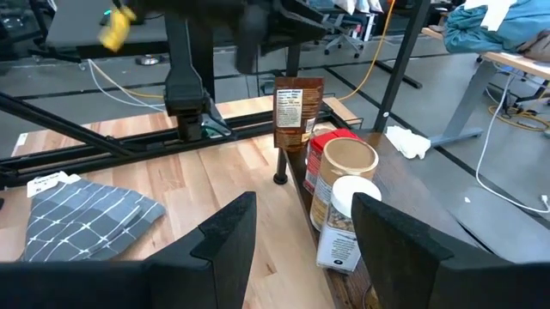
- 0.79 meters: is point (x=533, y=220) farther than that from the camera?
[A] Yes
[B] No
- A
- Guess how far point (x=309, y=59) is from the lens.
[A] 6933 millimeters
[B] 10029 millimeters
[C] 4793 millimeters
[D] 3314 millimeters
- D
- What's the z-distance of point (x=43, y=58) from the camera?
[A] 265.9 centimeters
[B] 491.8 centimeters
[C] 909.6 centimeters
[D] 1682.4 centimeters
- A
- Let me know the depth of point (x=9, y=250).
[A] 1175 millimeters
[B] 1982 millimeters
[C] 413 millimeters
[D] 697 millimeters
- C
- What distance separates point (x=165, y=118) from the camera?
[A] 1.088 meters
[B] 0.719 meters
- B
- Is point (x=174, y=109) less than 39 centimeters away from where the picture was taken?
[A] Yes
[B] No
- B
